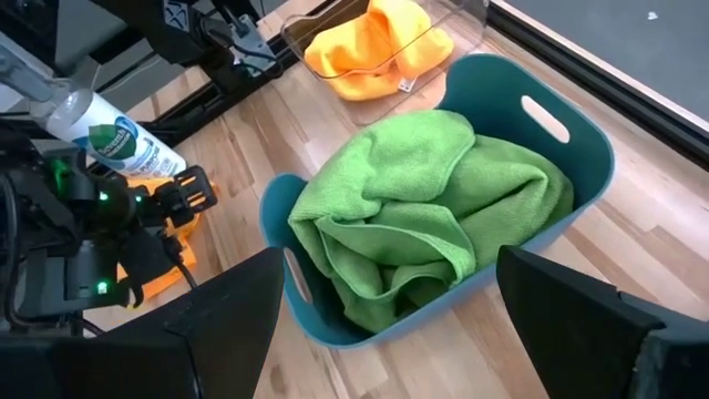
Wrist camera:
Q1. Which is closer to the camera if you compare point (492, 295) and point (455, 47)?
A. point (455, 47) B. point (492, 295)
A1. B.

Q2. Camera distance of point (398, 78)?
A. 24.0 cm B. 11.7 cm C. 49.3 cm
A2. C.

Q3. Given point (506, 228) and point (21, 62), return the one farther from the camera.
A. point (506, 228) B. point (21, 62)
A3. B.

